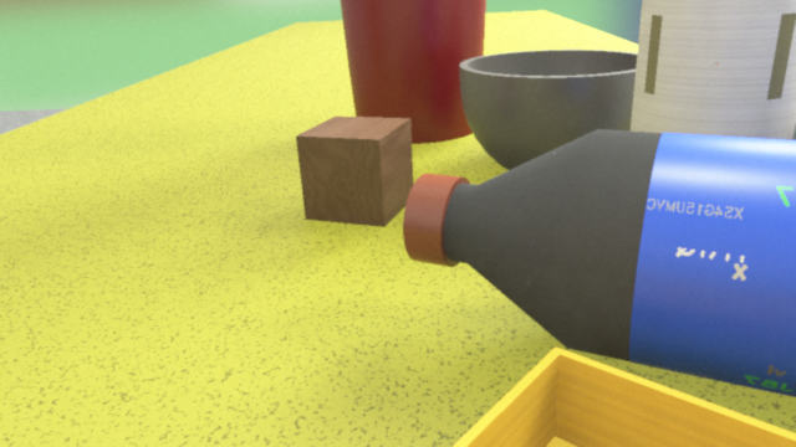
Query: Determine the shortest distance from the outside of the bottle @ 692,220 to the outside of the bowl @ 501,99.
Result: 10.8 centimeters
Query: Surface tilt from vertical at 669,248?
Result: 23°
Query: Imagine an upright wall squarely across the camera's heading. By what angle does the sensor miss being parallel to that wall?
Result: 22°
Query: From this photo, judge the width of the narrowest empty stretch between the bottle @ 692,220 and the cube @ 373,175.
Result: 6.4 centimeters
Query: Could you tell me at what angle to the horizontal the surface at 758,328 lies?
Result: 88°
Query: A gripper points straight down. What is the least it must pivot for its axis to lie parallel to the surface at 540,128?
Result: 14°
